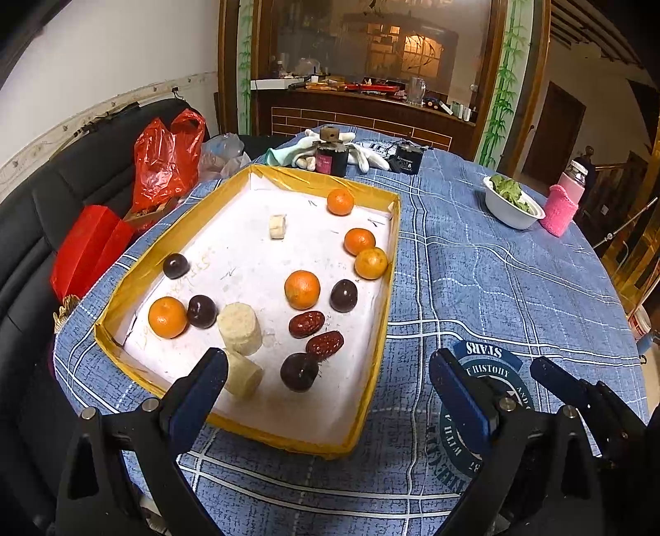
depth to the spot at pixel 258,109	1.198 meters
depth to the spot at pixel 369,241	0.270 meters
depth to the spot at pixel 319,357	0.187 meters
